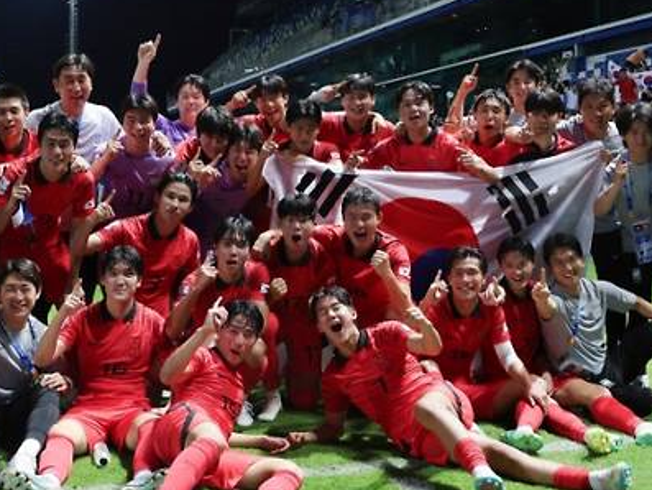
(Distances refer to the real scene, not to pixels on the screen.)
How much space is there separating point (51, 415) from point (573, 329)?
2845mm

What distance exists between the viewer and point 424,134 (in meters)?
5.62

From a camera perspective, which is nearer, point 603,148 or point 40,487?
point 40,487

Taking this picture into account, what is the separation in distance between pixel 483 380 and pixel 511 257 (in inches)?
29.0

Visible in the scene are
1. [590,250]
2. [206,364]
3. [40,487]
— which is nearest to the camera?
[40,487]

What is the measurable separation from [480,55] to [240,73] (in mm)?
17857

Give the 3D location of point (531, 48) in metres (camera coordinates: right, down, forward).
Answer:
(4.83, -4.64, 20.02)

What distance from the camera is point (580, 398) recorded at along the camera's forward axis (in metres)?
4.56

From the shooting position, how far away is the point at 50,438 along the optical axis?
3.58 m

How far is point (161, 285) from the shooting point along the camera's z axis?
4740mm

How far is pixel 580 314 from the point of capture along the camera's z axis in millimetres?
4760

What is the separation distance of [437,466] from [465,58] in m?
20.8

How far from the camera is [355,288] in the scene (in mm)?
4810

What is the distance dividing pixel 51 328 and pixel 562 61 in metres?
17.4

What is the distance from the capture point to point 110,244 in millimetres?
4771

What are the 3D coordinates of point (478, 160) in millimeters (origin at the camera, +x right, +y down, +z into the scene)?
(980, -545, 5429)

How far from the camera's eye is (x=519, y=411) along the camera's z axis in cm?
430

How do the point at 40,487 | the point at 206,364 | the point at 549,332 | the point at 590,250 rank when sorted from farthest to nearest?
the point at 590,250
the point at 549,332
the point at 206,364
the point at 40,487

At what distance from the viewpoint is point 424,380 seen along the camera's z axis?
3.89 meters

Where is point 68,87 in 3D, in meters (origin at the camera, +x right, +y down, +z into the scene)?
(-1.76, -1.07, 5.52)

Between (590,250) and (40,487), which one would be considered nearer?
(40,487)

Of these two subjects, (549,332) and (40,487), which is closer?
(40,487)

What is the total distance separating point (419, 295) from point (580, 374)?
4.11ft
